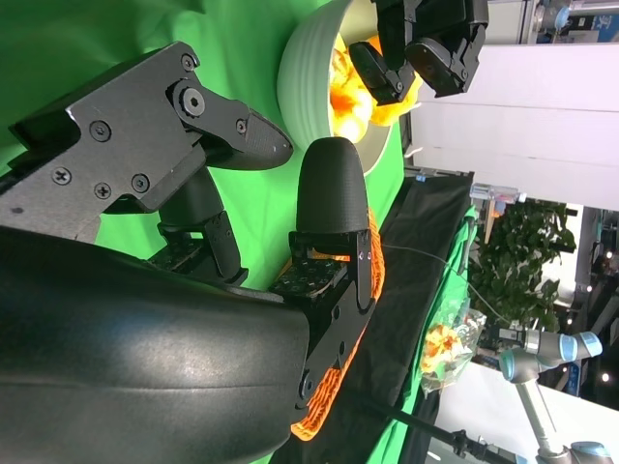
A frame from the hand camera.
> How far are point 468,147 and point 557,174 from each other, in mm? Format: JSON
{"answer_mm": 559}
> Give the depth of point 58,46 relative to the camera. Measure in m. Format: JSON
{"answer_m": 0.234}
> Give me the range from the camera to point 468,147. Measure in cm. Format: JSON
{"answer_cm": 251.8}
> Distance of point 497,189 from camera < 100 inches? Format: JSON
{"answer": true}
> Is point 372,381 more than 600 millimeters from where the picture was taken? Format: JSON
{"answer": true}
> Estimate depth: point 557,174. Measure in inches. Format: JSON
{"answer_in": 91.5}
